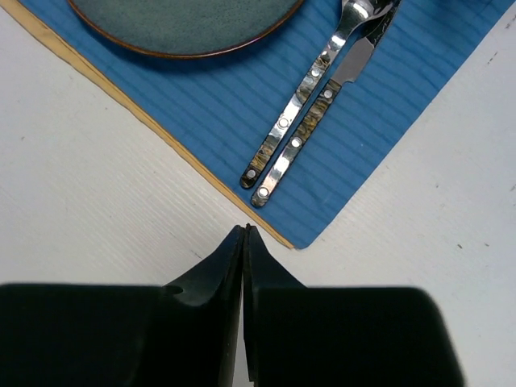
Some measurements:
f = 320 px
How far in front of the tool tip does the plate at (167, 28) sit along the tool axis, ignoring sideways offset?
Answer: about 0.169m
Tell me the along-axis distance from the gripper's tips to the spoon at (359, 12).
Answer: about 0.181m
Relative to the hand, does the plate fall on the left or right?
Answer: left
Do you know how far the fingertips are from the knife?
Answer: about 0.186m
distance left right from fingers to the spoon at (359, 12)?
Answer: right: 0.083m
